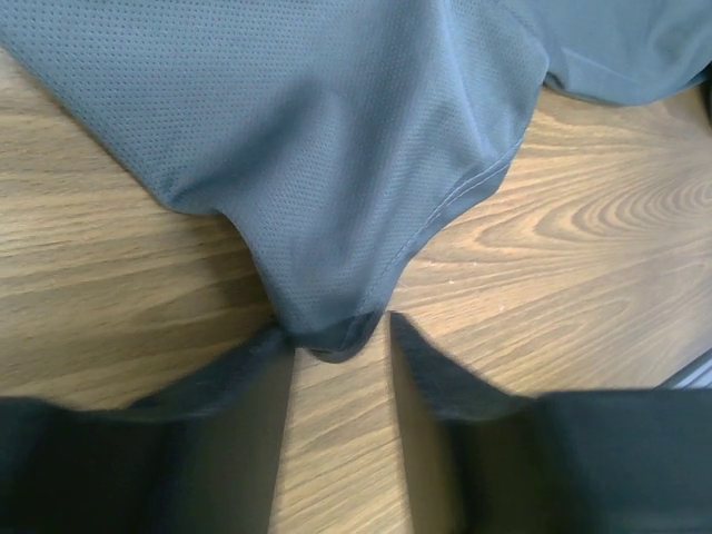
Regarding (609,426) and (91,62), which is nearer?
(609,426)

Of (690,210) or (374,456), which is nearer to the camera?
(374,456)

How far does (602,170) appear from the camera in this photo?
0.819ft

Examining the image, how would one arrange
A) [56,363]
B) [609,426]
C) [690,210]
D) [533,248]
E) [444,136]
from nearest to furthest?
1. [609,426]
2. [56,363]
3. [444,136]
4. [533,248]
5. [690,210]

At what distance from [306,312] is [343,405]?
0.065 metres

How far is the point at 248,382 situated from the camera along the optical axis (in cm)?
8.7

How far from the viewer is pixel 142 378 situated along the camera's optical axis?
12.8 centimetres

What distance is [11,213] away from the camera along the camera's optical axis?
0.327 ft

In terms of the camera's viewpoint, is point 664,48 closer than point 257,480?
No

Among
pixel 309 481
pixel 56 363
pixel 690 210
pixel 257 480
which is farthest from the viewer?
pixel 690 210

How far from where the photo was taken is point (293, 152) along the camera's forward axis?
0.394 ft

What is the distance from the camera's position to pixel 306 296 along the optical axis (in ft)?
0.422

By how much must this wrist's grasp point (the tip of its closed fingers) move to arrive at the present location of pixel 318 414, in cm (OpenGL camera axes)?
(-1.0, -4.0, -2.3)

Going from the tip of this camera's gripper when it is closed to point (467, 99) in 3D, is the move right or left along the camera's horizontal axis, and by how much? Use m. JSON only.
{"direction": "right", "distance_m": 0.043}

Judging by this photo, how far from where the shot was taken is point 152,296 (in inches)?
4.85

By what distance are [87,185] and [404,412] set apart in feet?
0.310

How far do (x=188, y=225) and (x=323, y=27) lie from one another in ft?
0.226

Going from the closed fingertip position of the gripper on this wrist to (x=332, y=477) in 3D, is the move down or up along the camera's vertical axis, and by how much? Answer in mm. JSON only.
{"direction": "down", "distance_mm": 72}

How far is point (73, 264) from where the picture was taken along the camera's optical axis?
0.360 ft

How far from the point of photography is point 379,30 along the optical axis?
0.128 meters

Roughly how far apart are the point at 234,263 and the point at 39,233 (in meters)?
0.050

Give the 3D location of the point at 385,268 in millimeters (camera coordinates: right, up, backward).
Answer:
(9, 2, -145)

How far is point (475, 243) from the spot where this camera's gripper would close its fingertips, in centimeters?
8.3

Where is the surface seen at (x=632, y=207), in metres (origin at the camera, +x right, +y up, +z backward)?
(0.181, 0.044, -0.285)

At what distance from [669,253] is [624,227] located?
96 mm

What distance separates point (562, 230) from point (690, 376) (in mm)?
379

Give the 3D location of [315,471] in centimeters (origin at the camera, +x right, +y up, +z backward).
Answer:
(-1.8, -8.2, -18.0)
